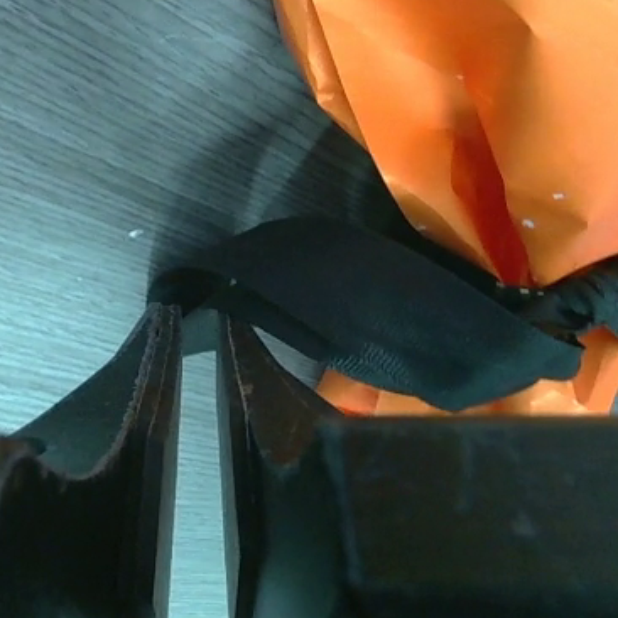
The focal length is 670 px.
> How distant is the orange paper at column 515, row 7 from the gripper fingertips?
Distance is 8.8 cm.
